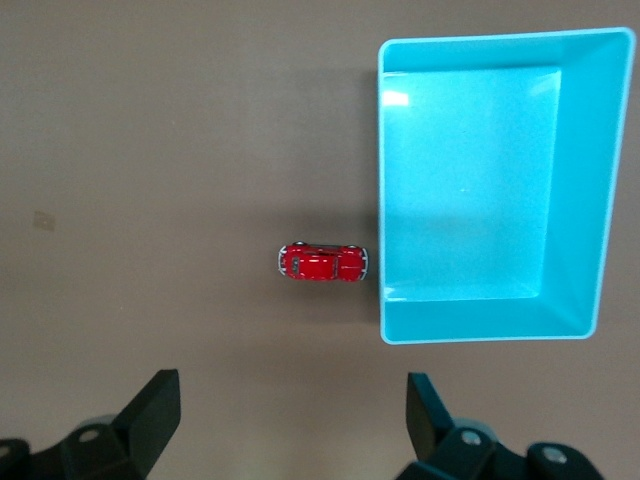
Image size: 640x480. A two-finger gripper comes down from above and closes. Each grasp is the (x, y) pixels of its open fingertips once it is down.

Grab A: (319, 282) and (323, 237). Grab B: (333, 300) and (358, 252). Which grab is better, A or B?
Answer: A

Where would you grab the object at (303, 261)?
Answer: [[320, 232], [328, 287]]

